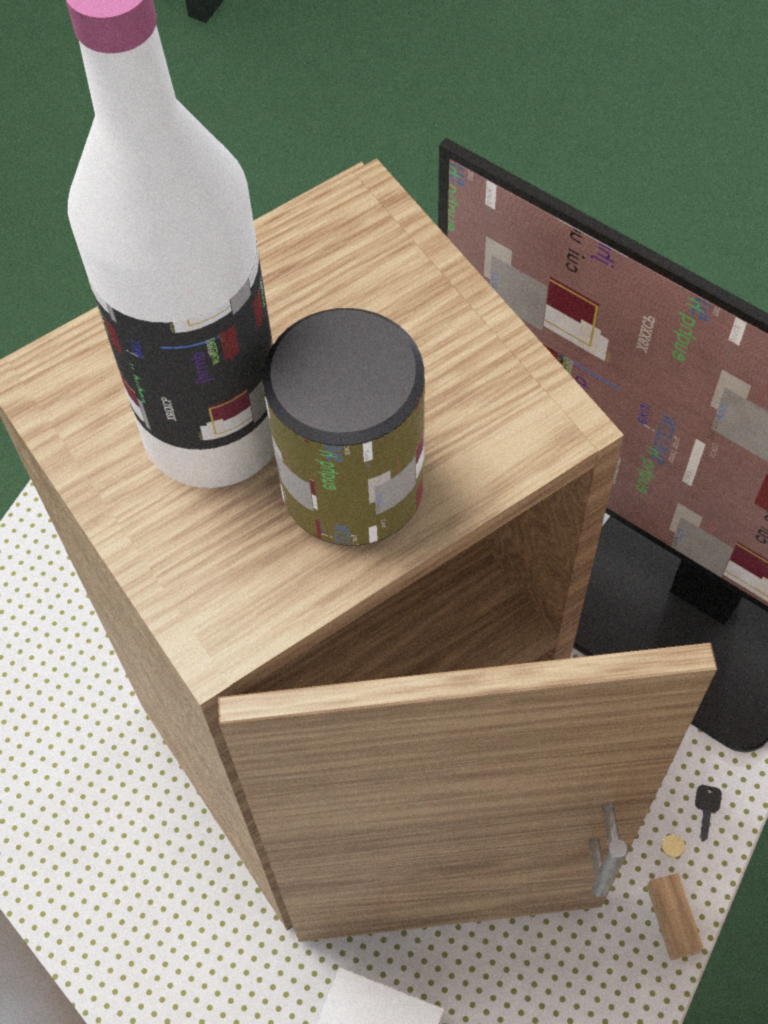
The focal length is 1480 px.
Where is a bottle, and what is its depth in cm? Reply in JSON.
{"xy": [170, 256], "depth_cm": 60.1}
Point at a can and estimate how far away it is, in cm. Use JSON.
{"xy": [347, 424], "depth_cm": 65.7}
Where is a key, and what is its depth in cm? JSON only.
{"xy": [707, 806], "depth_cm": 121.3}
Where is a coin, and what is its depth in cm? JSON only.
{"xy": [673, 846], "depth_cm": 120.0}
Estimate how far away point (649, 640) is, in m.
1.275
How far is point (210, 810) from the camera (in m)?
1.204
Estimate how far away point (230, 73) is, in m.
2.439
